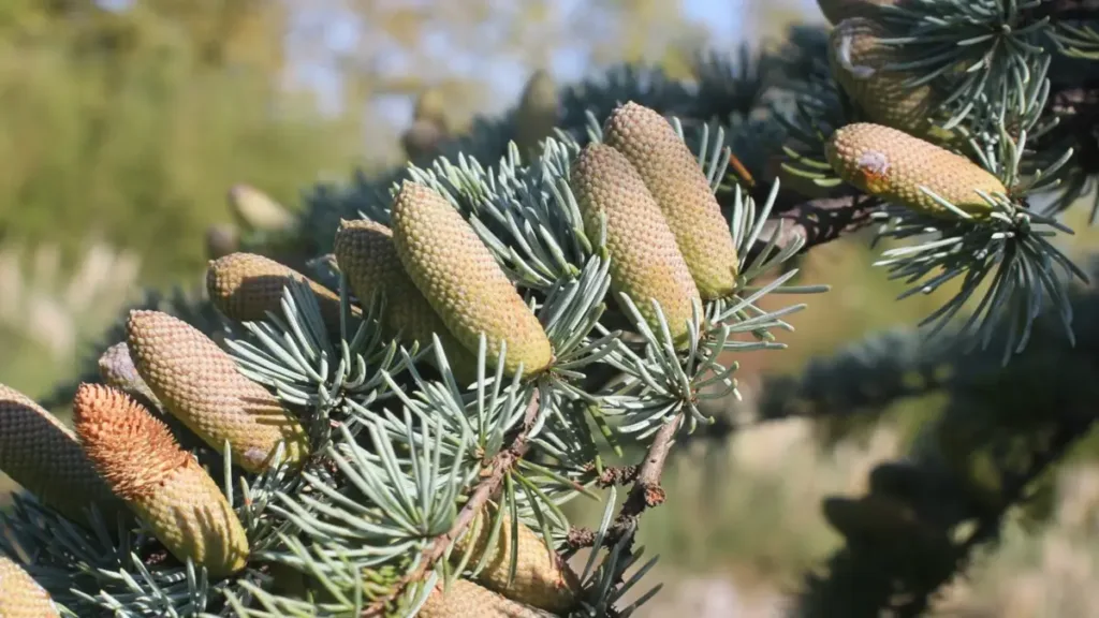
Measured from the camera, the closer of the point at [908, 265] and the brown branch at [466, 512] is the brown branch at [466, 512].
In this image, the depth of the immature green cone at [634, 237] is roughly 297 mm.
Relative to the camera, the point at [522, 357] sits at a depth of 289 mm.
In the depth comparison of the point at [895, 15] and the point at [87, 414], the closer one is the point at [87, 414].
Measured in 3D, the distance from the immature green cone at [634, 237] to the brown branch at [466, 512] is 65 mm.
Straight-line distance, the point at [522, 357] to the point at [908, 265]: 102 mm.
